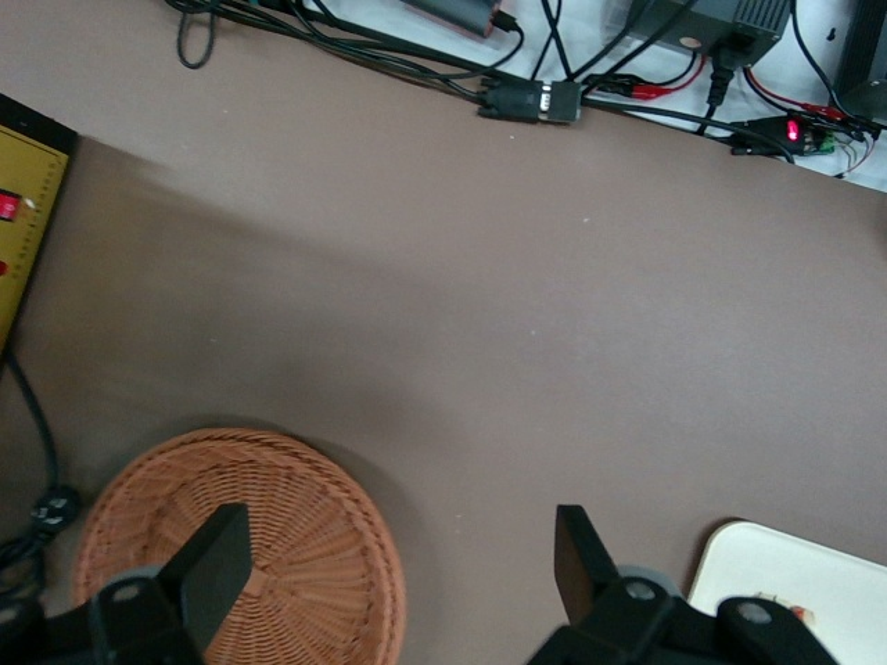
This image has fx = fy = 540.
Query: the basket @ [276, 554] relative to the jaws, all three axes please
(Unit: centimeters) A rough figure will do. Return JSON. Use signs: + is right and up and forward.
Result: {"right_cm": -14, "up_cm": -20, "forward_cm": 30}
